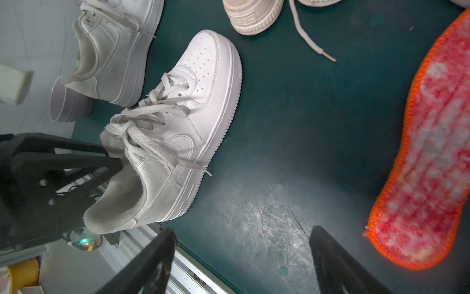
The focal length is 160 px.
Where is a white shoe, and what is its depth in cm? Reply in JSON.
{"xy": [167, 135], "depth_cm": 21.1}
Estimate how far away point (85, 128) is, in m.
0.492
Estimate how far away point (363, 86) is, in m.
0.178
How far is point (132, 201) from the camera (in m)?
0.216
